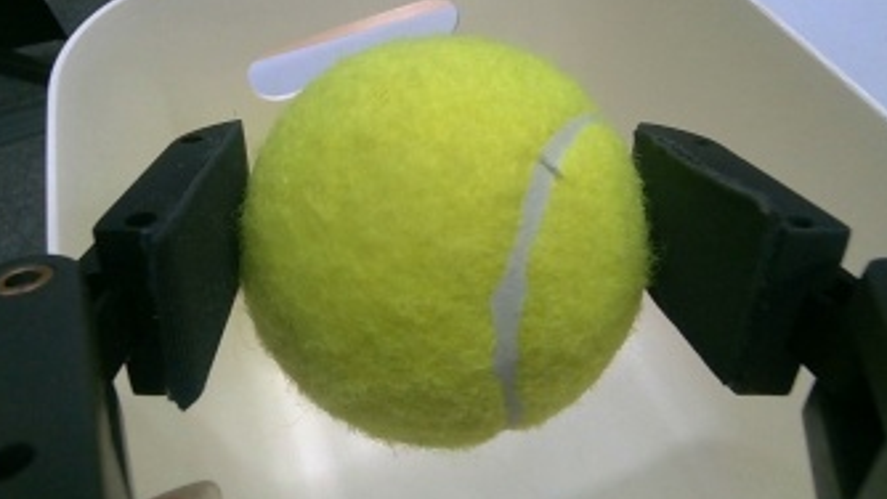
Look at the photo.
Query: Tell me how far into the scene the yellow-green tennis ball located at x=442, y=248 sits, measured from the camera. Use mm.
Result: Estimated at 82 mm.
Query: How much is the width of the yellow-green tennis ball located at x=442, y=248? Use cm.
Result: It measures about 6.8 cm.
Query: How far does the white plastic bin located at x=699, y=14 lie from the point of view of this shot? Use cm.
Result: 16.5 cm.
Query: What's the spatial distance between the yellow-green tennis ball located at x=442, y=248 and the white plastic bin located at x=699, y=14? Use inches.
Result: About 5.1 in.
